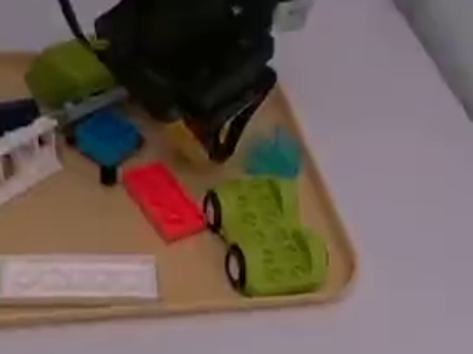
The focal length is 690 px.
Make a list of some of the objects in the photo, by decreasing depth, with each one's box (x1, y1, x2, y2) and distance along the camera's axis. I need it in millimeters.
- blue toy block: [74, 109, 144, 168], 498 mm
- red toy block: [123, 161, 205, 242], 485 mm
- green toy car: [203, 177, 328, 296], 439 mm

